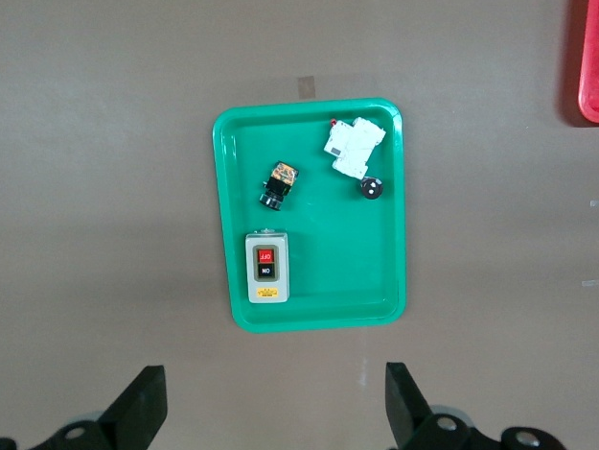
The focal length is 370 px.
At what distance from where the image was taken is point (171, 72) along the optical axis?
525 mm

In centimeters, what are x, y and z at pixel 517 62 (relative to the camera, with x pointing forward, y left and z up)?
(51.9, -30.6, 22.8)

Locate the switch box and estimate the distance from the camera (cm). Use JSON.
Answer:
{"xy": [266, 267], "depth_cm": 51.9}

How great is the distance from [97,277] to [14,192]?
174 mm

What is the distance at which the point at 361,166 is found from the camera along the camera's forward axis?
516 mm

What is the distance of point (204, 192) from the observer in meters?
0.555

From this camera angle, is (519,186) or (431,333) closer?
(519,186)

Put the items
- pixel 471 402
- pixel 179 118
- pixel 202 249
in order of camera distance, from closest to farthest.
pixel 179 118 < pixel 202 249 < pixel 471 402

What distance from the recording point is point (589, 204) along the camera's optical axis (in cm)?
55.4

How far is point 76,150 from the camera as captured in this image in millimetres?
545

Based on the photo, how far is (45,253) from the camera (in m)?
0.574

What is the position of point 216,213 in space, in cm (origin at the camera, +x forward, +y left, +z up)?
(56.0, 12.6, 1.7)

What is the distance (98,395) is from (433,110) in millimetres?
702

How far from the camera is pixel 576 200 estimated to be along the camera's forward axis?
55.3 centimetres

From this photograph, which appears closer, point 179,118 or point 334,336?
point 179,118

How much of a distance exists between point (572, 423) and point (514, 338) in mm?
195

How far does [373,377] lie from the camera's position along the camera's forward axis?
1.994 feet

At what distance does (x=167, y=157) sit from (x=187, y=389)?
37.8 cm
